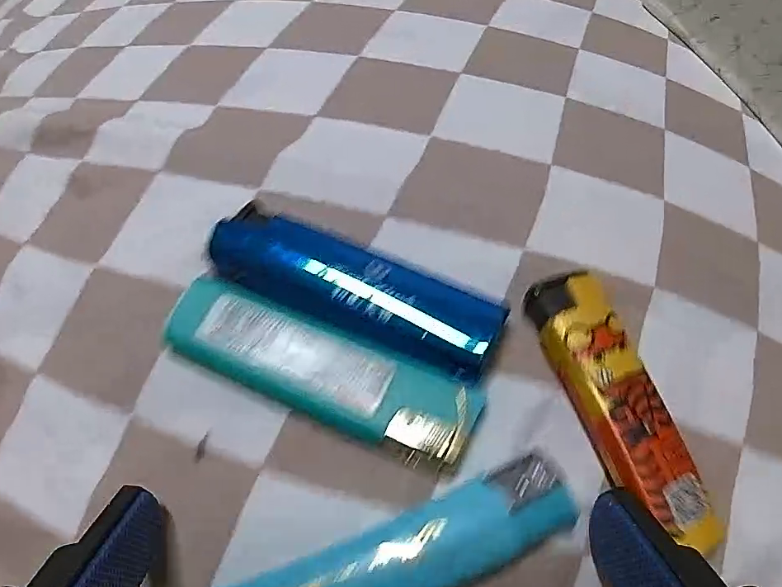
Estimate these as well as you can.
1. Which direction, right or left, would a robot push the dark blue lighter at (312, 271) to get it to the light blue lighter at (440, 546)?
right
2. Taking the light blue lighter at (440, 546) as the starting point, is the dark blue lighter at (312, 271) up or down in the frame?
up
3. Would a 50 millimeters gap between the fingers be too small for the dark blue lighter at (312, 271)? (Y/N)
N
